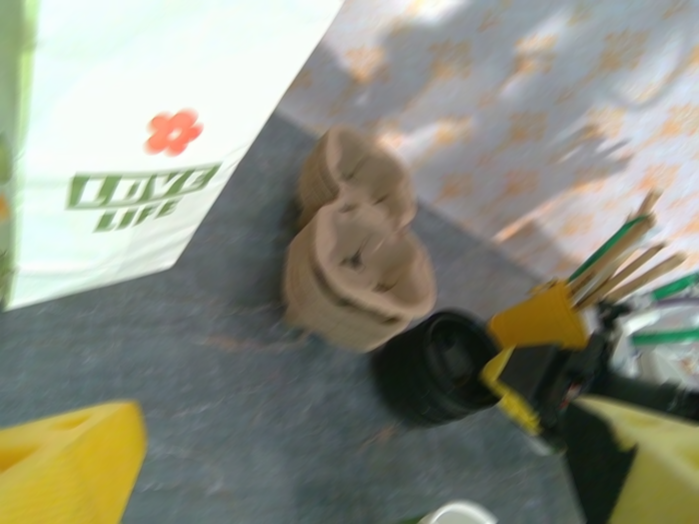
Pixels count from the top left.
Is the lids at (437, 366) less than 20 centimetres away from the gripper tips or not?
No.
